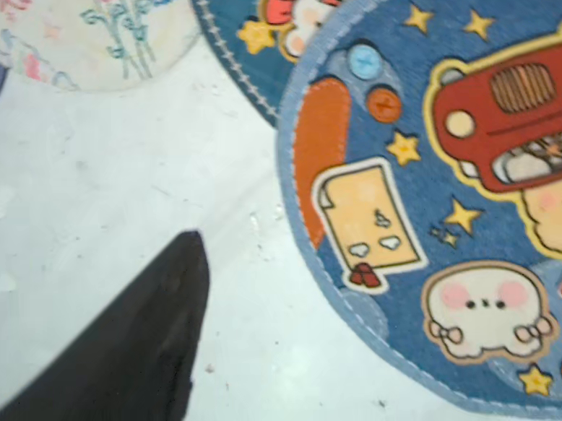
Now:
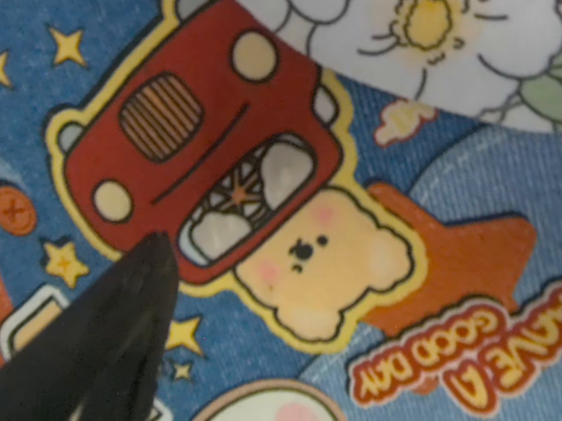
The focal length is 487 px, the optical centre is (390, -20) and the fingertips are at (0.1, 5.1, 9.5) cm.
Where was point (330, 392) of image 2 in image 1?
[545, 282]
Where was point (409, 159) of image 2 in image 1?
out of view
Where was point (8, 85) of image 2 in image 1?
[423, 31]
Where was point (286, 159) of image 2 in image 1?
out of view
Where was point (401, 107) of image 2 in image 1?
out of view
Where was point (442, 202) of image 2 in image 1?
out of view
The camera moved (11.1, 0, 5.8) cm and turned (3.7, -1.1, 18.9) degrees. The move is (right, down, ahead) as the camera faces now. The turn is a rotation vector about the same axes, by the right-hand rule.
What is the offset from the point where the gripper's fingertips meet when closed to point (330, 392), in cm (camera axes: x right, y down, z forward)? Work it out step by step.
In image 1: (545, 282)
Lens distortion: small
Without the rotation = (545, 282) rotated by (-3.7, 1.1, -18.9) degrees = (661, 257)
Parallax in x = 661 - 330 = 331 px
Pixels from centre = 661 - 390 = 271 px
Depth = (focal length * move right - pixels from centre * move ahead) / parallax = (487 * 11.1 - 271 * 5.8) / 331 = (5405.7 - 1571.8) / 331 = 3833.9 / 331 = 11.6 cm
Right of the camera ≈ -1.4 cm
Down from the camera ≈ 9.2 cm
From the fingertips = (right, down, depth) - fingertips = (-1.4, 9.2, 11.6) - (0.1, 5.1, 9.5) = (-1.5, 4.1, 2.1) cm
Between the fingers? no
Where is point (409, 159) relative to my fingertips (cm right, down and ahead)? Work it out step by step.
In image 1: out of view, so can't triangulate
Depth by eye ≈ 10.3 cm
Right of the camera ≈ 0.4 cm
Down from the camera ≈ 3.5 cm
From the fingertips = (right, down, depth) - fingertips = (0.4, 3.5, 10.3) - (0.1, 5.1, 9.5) = (0.3, -1.6, 0.8) cm
Between the fingers? maybe
